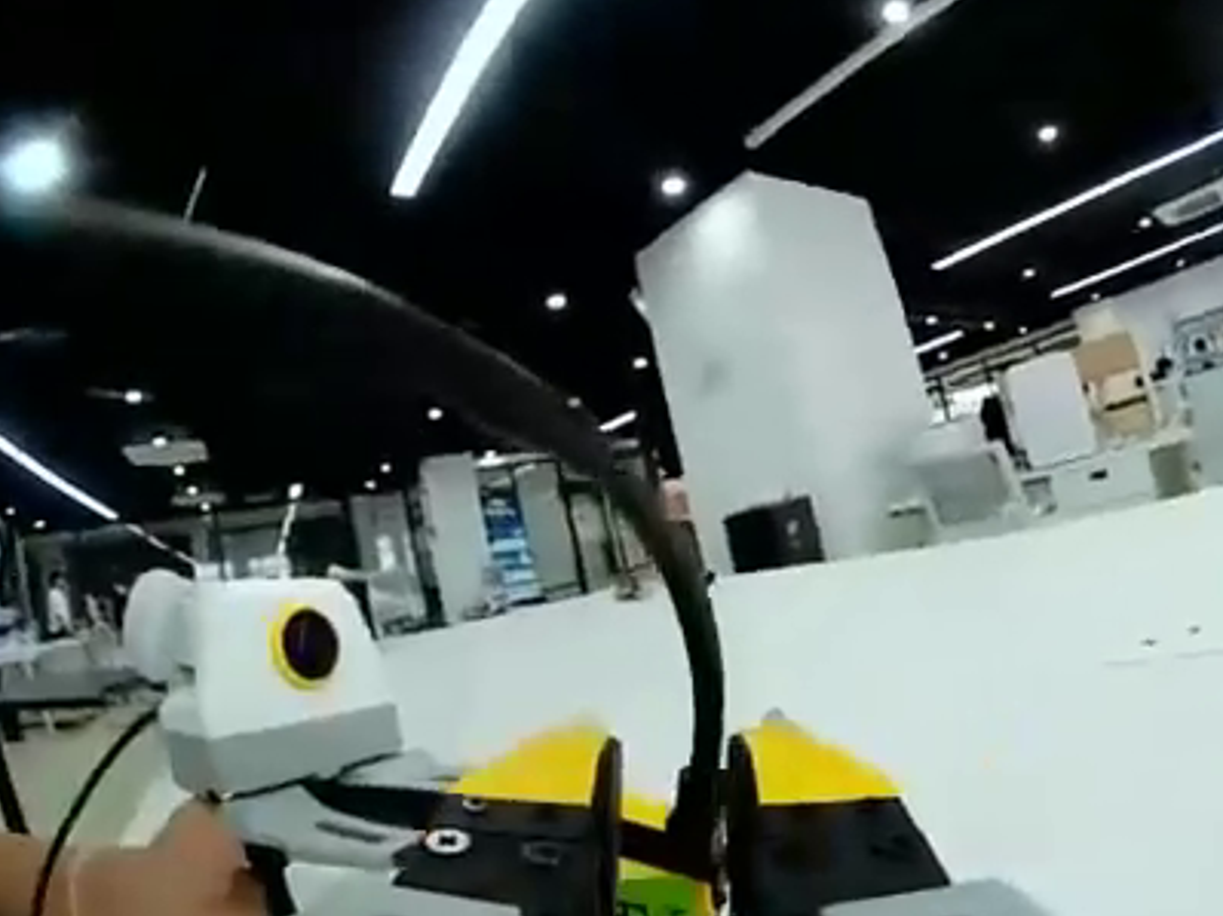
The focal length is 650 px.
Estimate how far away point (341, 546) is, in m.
5.31
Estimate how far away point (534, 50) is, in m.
2.43
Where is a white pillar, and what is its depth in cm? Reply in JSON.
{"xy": [792, 378], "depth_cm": 302.0}
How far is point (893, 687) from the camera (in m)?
0.44
